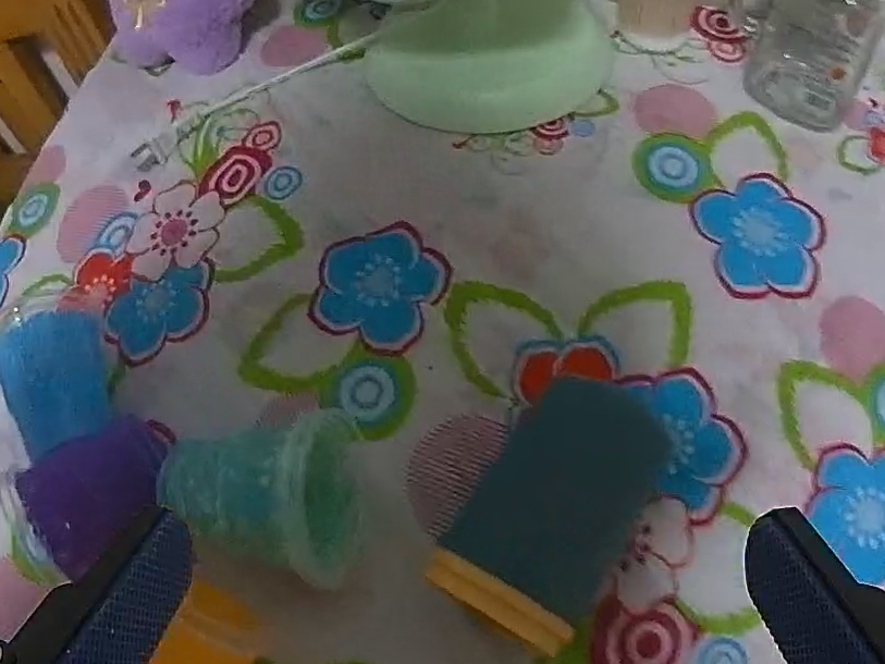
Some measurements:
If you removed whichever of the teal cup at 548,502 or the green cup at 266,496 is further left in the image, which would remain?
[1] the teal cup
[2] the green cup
1
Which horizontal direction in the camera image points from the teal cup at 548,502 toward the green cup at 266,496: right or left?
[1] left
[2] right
1
